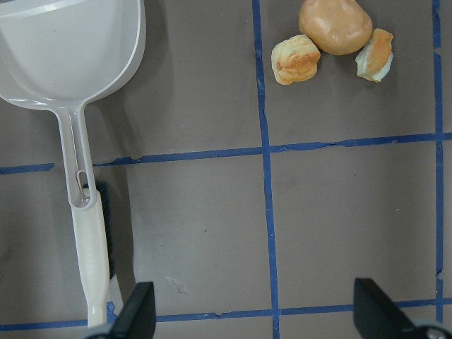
Alignment to the dustpan handle at column 71, row 118, two components please: lateral and vertical. Answer in mm. Answer in a sentence.
In the plane at right angles to the fingers, the tool must move to align with the dustpan handle at column 71, row 118 by 202 mm left and 93 mm up.

How far does the TCP still need to travel forward to reach the level of the dustpan handle at column 71, row 118? Answer in mm. Answer in a sentence.
Looking down the gripper's axis, the fingertips are behind the dustpan handle at column 71, row 118 by 250 mm.

